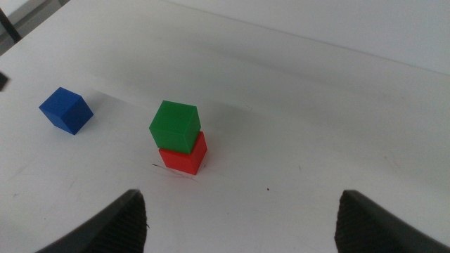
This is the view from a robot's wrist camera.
(1) How long is a straight line from the fingertips to the red cube seen at (185, 162) in metres?
Solution: 0.34
(2) Tell me the gap between the fingertips and the green cube seen at (176, 126). In metres, please.
Solution: 0.30
